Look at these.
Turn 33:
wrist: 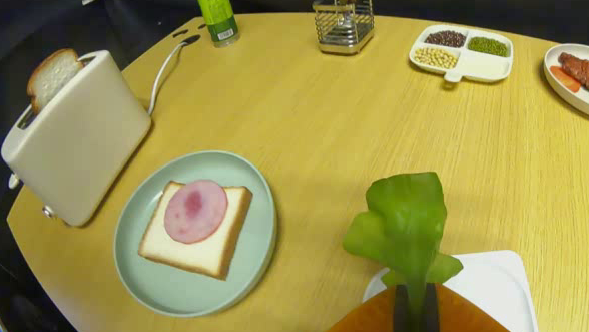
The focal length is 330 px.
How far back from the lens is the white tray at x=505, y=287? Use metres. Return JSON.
{"value_m": 0.207}
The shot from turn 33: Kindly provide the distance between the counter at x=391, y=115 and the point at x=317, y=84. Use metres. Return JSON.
{"value_m": 0.141}
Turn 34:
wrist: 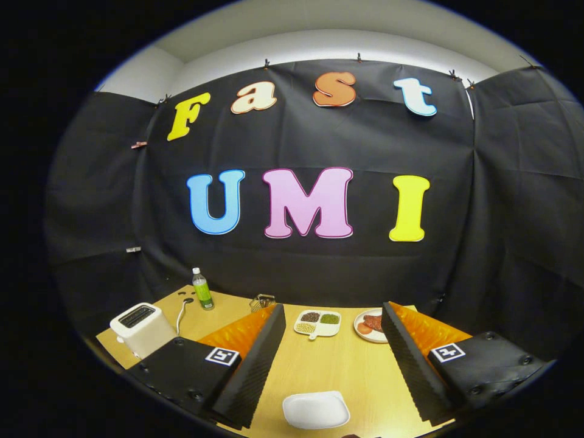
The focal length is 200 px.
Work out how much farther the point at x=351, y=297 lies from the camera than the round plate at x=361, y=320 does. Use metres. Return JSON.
{"value_m": 0.205}
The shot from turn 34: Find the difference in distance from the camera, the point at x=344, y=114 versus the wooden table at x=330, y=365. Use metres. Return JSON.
{"value_m": 0.339}
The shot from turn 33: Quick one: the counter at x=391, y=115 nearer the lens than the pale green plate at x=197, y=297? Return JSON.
{"value": false}
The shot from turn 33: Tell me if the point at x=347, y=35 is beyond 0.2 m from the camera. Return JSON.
{"value": true}
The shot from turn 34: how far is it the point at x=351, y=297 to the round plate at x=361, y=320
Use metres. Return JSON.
{"value_m": 0.207}
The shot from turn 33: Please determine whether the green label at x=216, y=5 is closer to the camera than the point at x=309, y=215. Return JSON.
{"value": false}
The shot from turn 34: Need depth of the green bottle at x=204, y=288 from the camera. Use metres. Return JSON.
{"value_m": 0.730}
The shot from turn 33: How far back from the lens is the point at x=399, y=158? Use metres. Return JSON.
{"value_m": 0.346}
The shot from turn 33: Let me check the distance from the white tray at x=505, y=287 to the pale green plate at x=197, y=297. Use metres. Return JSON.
{"value_m": 0.278}
